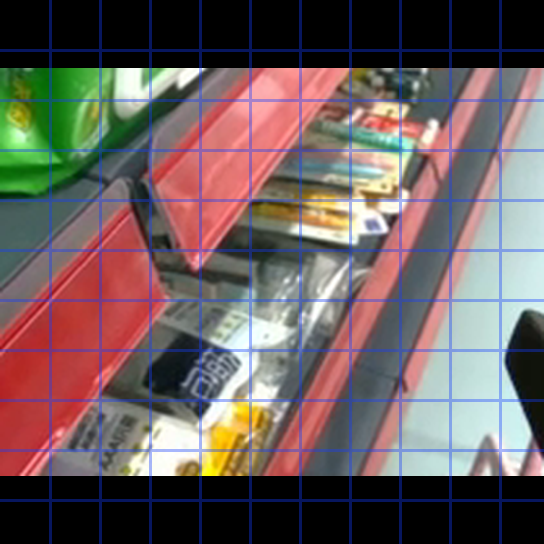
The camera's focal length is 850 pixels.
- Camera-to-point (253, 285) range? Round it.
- 85cm
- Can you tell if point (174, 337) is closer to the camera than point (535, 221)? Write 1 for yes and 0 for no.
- 1
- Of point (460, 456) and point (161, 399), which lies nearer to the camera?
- Point (161, 399)
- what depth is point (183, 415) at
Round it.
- 66cm
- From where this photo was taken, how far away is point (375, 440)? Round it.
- 127cm
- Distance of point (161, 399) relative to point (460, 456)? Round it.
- 88cm
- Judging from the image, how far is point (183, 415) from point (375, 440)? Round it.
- 66cm
